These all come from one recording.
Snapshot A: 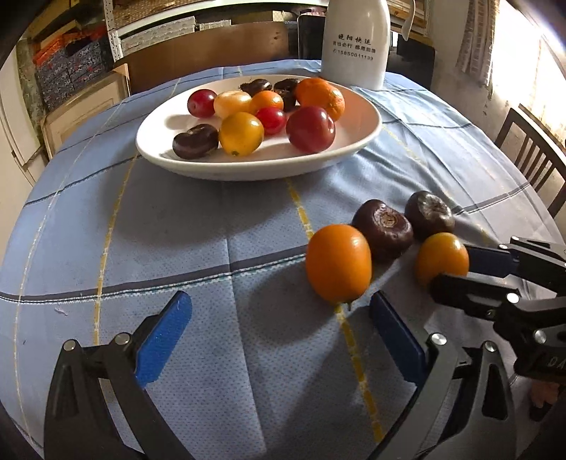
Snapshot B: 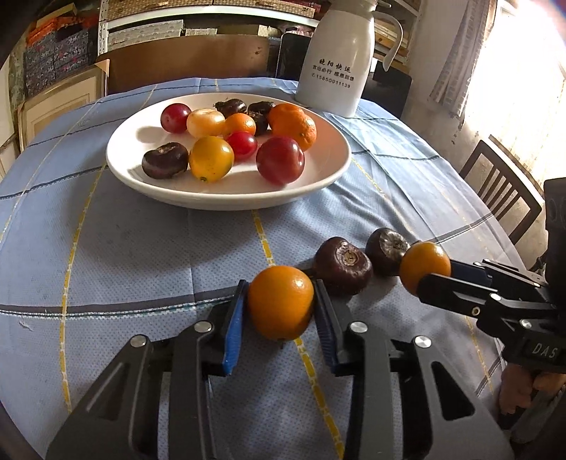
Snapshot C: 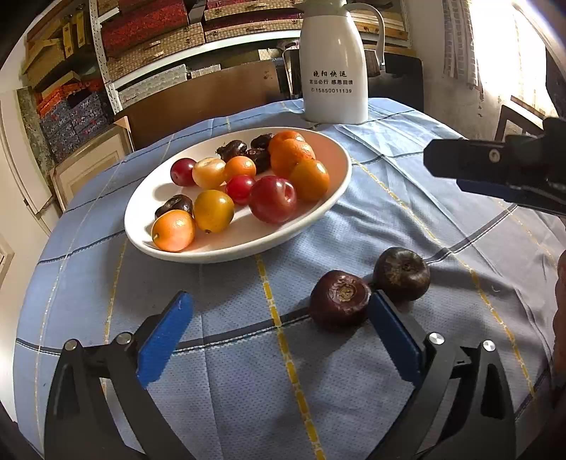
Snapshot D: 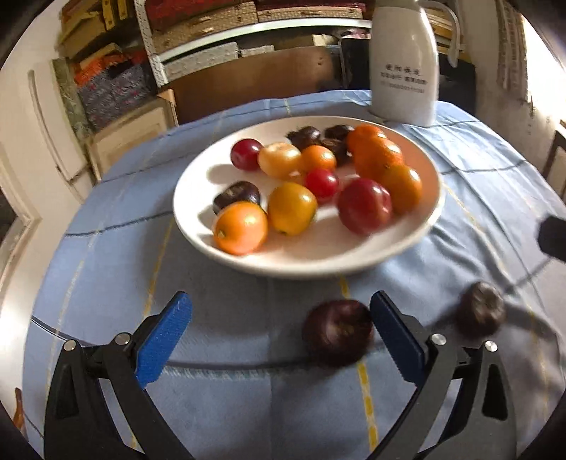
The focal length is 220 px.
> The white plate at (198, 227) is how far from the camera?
16.2 centimeters
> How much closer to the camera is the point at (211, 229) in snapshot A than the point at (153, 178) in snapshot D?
16.8 centimeters
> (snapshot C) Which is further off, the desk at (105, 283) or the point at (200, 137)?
The point at (200, 137)
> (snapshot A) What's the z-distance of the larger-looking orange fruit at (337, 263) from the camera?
9.4 centimeters
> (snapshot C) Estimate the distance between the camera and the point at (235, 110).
99.5 centimeters
